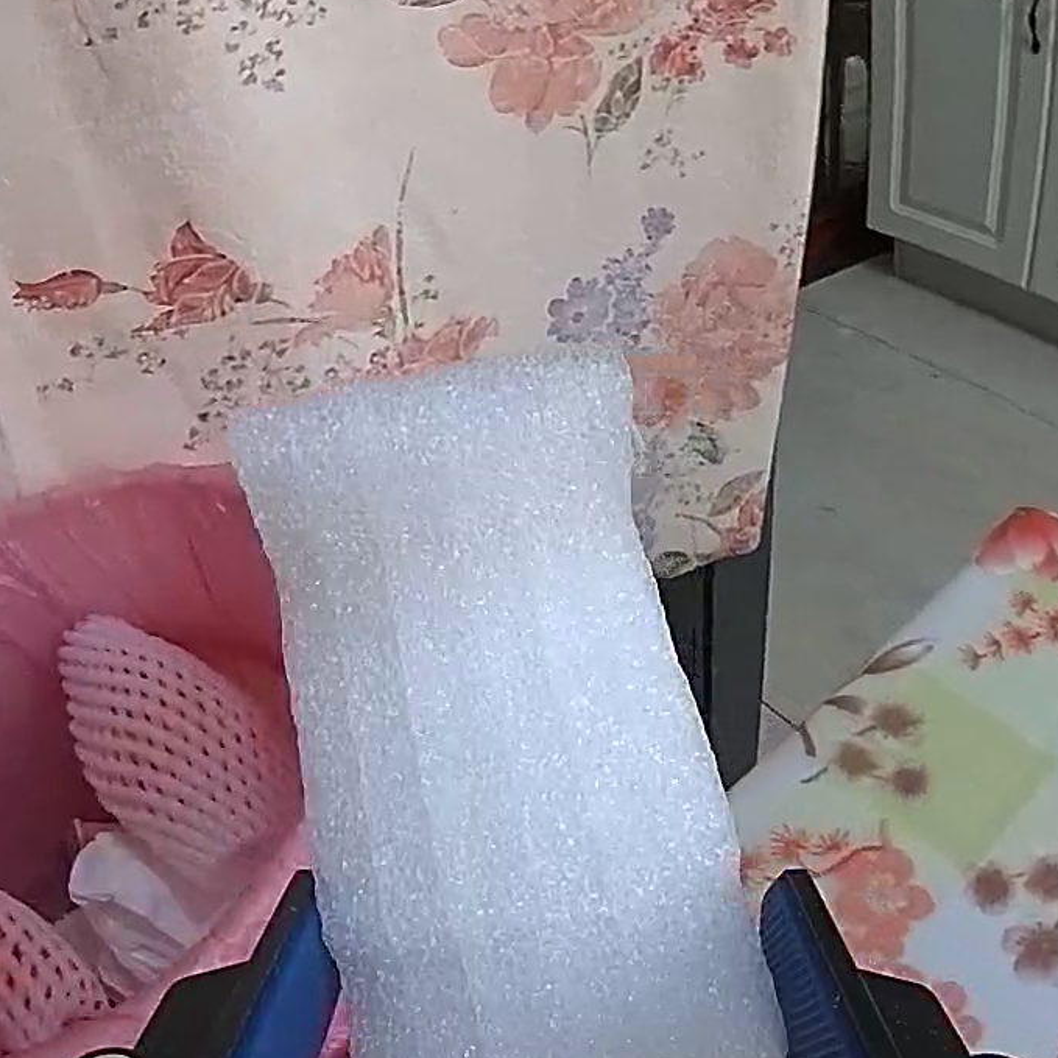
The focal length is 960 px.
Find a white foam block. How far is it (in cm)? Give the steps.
Pixel: (524, 837)
Edges: (305, 801), (695, 712)
Span in pixels = √((695 − 305)² + (801 − 712)²) = 400 px
Actual span ≈ 5.1 cm
Distance = focal length × actual span / span in pixels = 960 × 5.1 / 400 = 12.2 cm
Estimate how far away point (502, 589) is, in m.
0.125
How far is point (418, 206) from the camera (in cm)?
37.4
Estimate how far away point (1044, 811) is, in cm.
27.0
